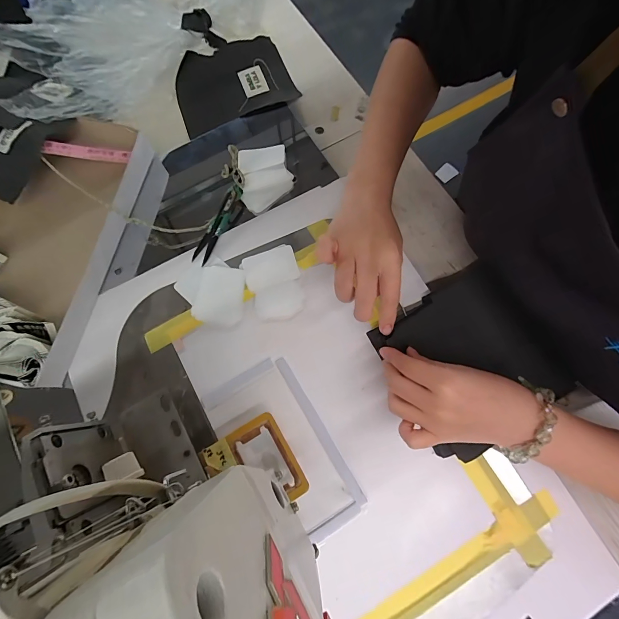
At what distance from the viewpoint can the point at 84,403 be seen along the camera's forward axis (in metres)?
0.34

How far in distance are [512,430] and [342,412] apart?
0.491 feet

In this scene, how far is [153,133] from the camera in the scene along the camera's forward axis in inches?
16.96

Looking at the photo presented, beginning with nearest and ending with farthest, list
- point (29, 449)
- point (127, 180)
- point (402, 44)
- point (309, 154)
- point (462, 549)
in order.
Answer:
point (29, 449) < point (462, 549) < point (402, 44) < point (127, 180) < point (309, 154)

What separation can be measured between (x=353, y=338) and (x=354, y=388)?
0.05 m

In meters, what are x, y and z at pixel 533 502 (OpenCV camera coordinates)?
(0.212, 0.183, 0.302)

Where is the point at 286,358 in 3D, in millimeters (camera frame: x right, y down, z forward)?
(-25, 53, 346)

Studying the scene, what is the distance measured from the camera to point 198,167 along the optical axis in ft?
1.46

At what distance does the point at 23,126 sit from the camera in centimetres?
37.6

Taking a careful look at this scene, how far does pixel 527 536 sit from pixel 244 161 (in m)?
0.50

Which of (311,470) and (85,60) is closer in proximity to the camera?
(311,470)

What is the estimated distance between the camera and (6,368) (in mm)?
317

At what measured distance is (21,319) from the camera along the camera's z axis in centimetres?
33.8

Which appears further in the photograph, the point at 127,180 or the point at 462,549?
the point at 127,180

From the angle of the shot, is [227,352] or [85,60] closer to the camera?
[227,352]

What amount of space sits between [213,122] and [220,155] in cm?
8.3

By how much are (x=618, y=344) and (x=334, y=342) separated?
232 millimetres

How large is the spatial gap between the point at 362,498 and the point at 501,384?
0.17 m

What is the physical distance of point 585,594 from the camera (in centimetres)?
28.7

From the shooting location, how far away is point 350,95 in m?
0.46

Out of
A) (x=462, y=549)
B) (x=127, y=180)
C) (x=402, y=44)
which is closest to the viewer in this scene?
(x=462, y=549)

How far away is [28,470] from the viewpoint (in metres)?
0.22

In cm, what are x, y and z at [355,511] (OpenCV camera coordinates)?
(4.4, 19.4, 30.6)
